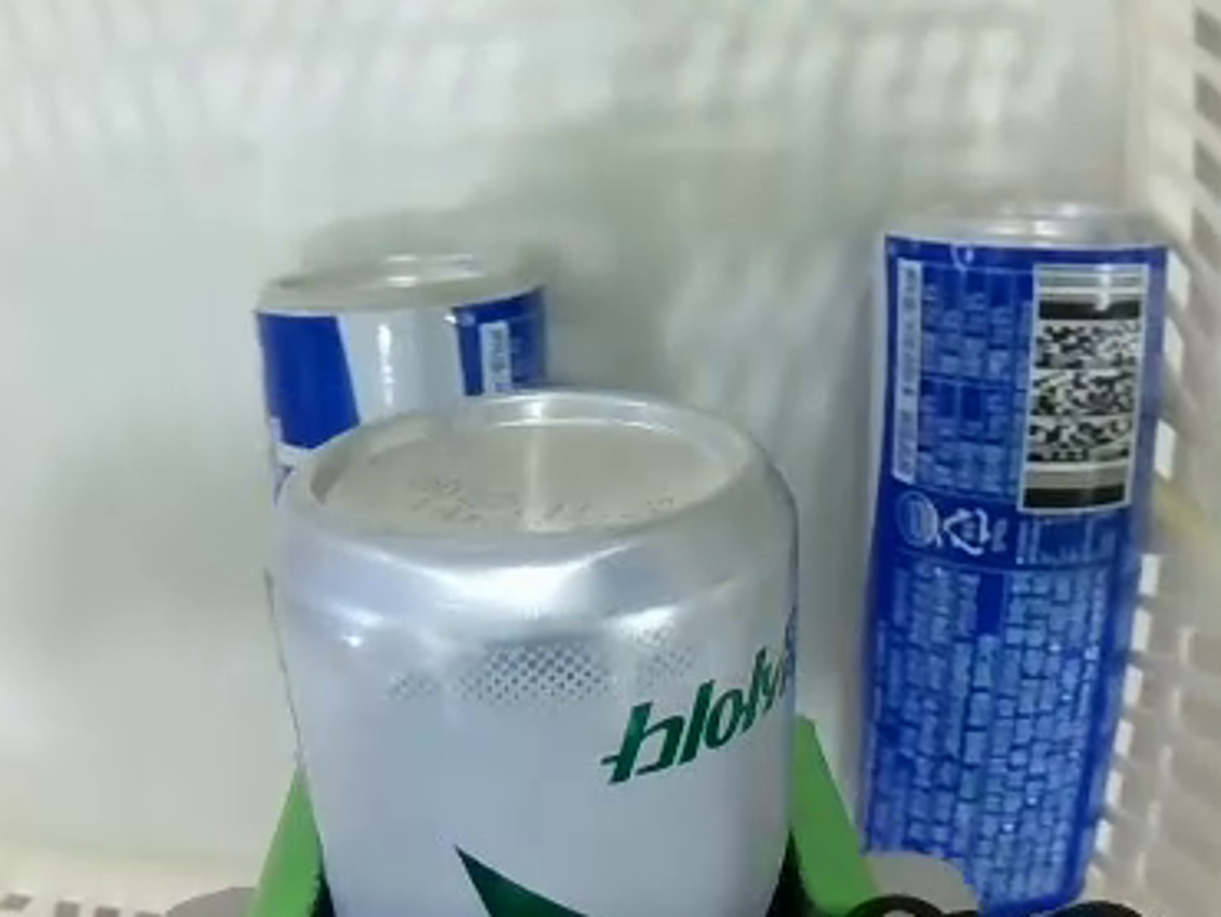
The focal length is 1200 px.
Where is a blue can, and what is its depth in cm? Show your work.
Pixel: (397, 331)
Edge pixels: (265, 388), (539, 282)
Size in pixels = √((539 - 265)² + (388 - 282)²) = 294 px
Real size ≈ 4.9 cm
Depth = focal length · real size / size in pixels = 1200 · 4.9 / 294 = 20.0 cm
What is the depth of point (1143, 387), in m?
0.18
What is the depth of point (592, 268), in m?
0.23
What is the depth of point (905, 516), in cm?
19.4
